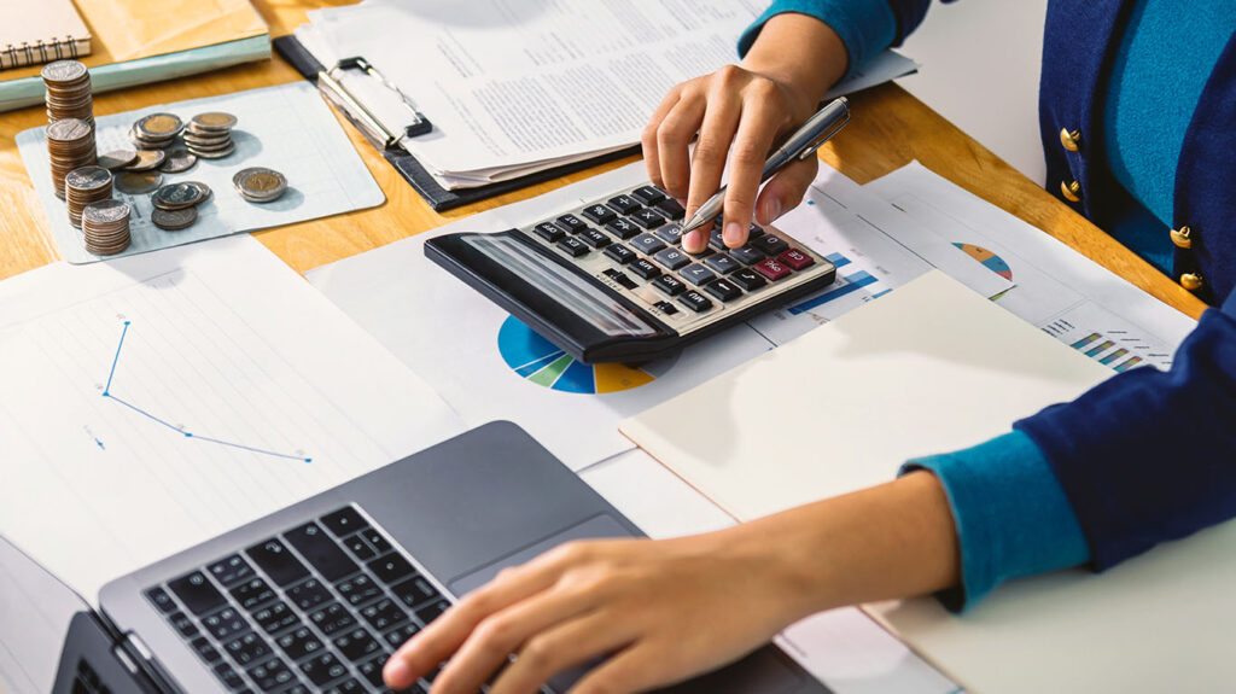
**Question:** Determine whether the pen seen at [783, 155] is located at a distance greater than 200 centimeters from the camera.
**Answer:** no

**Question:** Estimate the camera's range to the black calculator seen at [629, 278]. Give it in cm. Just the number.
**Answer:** 76.1

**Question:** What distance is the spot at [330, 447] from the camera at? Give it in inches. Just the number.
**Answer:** 27.3

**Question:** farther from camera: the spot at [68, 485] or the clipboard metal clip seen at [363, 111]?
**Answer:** clipboard metal clip seen at [363, 111]

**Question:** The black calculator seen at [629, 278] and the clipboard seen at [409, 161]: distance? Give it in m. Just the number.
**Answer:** 0.162

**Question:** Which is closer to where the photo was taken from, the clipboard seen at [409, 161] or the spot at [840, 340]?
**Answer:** spot at [840, 340]

